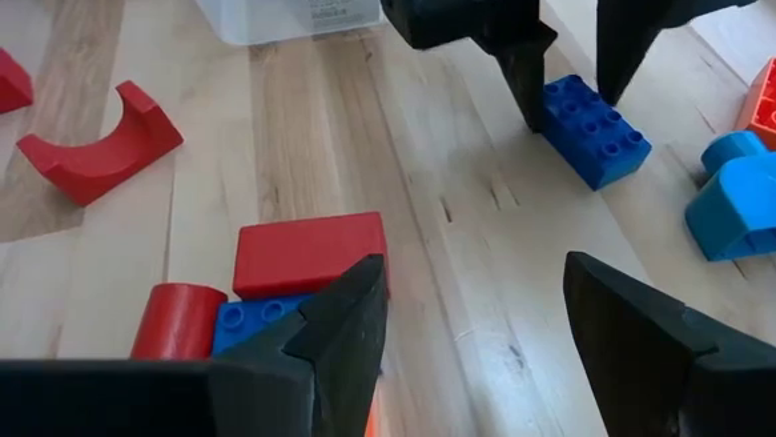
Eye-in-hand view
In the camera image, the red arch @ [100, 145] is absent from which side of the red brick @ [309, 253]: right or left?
right

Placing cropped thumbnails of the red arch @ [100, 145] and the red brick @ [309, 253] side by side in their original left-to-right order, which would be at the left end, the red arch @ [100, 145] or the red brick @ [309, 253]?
the red arch

